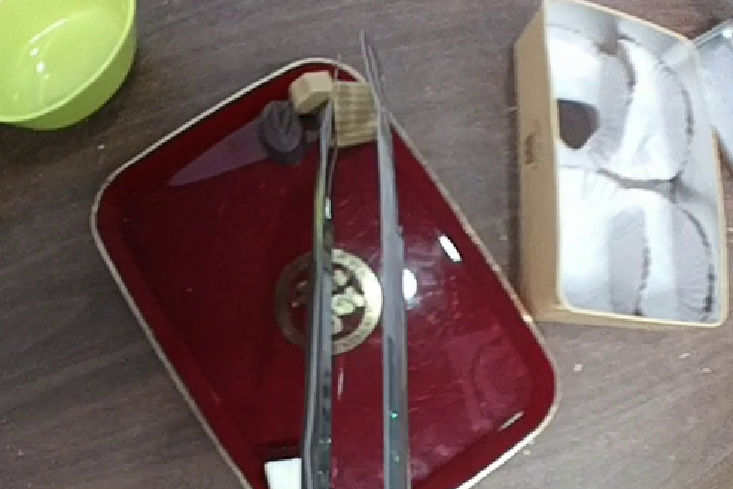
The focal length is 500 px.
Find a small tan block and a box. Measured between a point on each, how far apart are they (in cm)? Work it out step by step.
Small tan block: at (312, 88), depth ≈ 24.9 cm
Box: at (623, 203), depth ≈ 26.4 cm
Offset across the image ≈ 19.1 cm
Depth offset = 26.4 - 24.9 = 1.5 cm
Distance = sqrt(offset across the image^2 + depth offset^2) = sqrt(19.1^2 + 1.5^2) = 19.2 cm
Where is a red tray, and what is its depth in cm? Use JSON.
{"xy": [206, 255], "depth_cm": 26.1}
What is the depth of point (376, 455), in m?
0.258
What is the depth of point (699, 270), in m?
0.251
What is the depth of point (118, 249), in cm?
25.2
